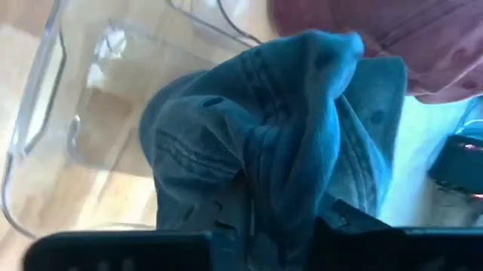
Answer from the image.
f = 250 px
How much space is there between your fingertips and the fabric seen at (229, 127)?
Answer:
29 mm.
